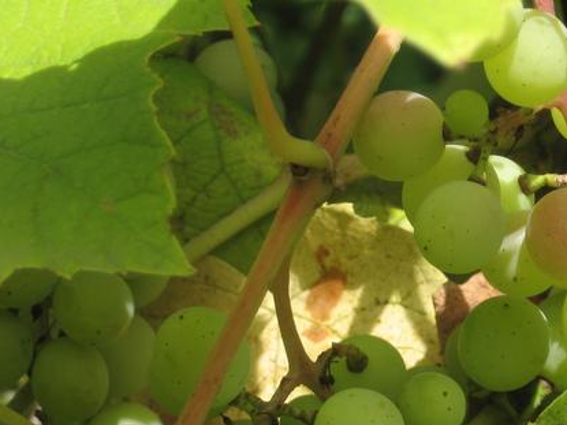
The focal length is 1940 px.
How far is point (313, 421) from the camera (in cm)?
32.7
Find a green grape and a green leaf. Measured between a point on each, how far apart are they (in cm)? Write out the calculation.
Green grape: pixel (191, 358), depth ~ 32.6 cm
Green leaf: pixel (213, 156), depth ~ 38.4 cm
Difference in the image plane ~ 3.9 cm
Depth difference = 38.4 - 32.6 = 5.8 cm
Straight-line distance = sqrt(difference in the image plane**2 + depth difference**2) = sqrt(3.9**2 + 5.8**2) = 7.0 cm
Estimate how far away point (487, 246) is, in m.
0.32
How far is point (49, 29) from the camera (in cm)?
33.2
